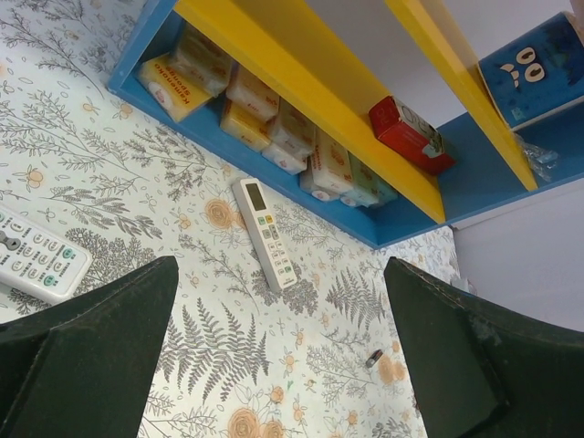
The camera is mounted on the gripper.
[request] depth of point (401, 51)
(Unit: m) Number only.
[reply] 0.658
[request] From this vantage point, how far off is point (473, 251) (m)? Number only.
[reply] 1.001
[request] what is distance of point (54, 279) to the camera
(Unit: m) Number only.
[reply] 0.271
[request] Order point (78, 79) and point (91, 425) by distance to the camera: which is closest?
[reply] point (91, 425)
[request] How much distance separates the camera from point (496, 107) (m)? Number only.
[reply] 0.459
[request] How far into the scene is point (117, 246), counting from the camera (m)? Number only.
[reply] 0.336
